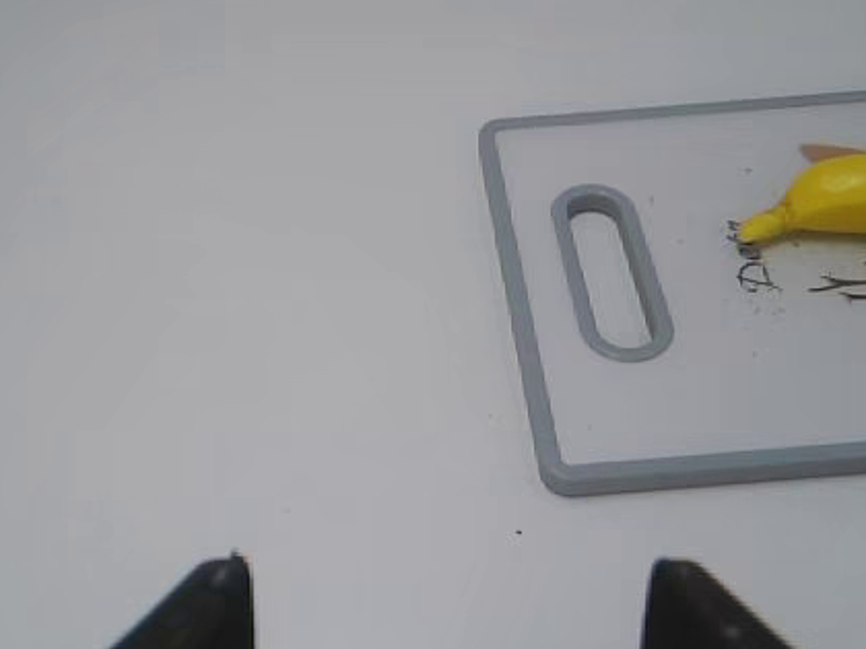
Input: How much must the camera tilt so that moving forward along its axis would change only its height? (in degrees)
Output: 42°
